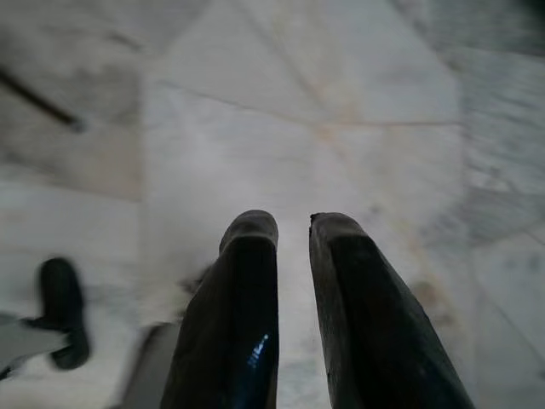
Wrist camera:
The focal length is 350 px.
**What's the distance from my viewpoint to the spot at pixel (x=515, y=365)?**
It's about 29.6 in away.

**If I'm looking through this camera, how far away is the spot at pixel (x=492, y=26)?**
Approximately 32.8 in.

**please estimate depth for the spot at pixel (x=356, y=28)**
Looks like 29.4 in.

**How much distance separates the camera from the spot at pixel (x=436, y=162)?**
It's roughly 28.5 in from the lens.

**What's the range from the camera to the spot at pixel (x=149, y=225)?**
The depth is 25.4 in.

